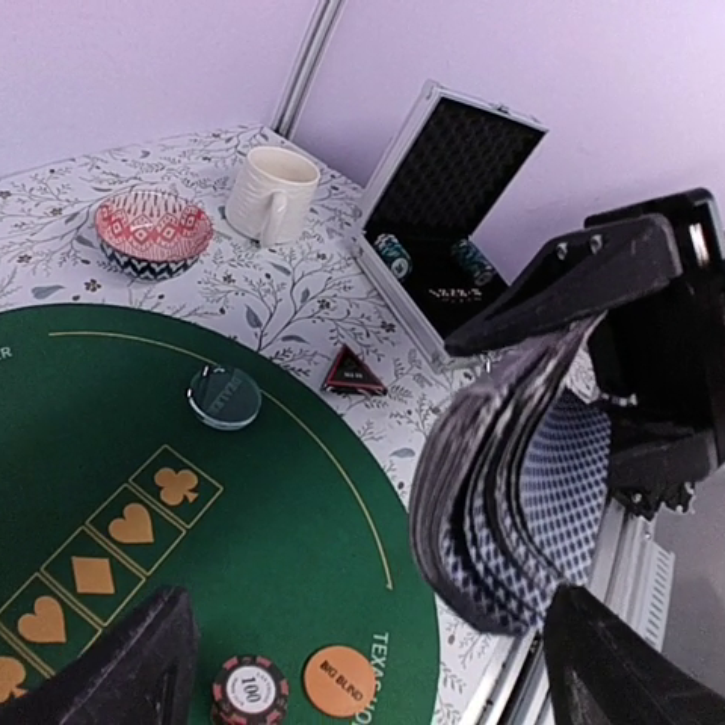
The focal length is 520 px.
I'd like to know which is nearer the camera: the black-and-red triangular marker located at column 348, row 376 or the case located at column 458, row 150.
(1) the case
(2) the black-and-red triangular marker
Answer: 2
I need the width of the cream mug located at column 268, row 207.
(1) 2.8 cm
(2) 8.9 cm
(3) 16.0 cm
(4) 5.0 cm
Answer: 2
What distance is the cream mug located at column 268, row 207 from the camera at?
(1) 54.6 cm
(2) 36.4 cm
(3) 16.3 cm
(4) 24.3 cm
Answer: 1
